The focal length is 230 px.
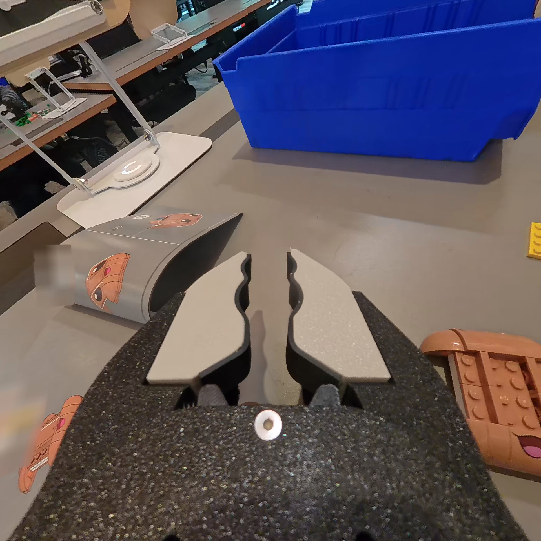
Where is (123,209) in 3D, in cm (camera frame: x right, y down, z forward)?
(-19.9, -8.2, 30.6)

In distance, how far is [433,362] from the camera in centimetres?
14.0

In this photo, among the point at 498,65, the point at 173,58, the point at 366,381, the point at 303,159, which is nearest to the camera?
the point at 366,381

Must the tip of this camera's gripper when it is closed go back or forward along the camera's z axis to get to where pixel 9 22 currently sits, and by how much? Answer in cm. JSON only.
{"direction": "forward", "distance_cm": 10.2}

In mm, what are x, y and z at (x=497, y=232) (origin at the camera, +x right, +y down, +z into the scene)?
(178, -30, 178)

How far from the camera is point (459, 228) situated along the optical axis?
0.187 metres

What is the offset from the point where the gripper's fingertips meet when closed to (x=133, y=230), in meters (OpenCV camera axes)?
(-0.129, -0.028, 0.070)

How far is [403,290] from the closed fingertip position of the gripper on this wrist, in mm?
106

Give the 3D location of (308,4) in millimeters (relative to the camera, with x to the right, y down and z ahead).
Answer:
(668, -4620, 3940)

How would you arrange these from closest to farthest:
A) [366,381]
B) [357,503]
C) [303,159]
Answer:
[357,503]
[366,381]
[303,159]

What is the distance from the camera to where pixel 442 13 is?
0.277 meters

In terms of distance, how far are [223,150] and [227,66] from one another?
10.2 centimetres

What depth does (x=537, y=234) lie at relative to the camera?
168 mm

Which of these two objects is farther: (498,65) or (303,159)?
(303,159)

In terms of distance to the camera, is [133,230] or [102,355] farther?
[133,230]

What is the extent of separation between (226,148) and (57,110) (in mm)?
1609

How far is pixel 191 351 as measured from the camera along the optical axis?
0.231 feet

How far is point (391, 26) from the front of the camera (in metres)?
0.303

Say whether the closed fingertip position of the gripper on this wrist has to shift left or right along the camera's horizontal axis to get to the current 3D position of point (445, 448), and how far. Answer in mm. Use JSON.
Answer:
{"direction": "right", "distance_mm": 39}

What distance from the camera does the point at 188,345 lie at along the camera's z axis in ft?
0.236

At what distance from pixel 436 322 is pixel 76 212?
1.464 ft

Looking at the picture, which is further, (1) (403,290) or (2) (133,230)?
(2) (133,230)

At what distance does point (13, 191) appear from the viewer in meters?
1.203

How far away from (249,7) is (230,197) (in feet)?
7.415

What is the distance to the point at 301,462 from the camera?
44 millimetres

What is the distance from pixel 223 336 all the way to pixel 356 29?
45.7 centimetres

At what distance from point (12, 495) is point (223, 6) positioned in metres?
2.948
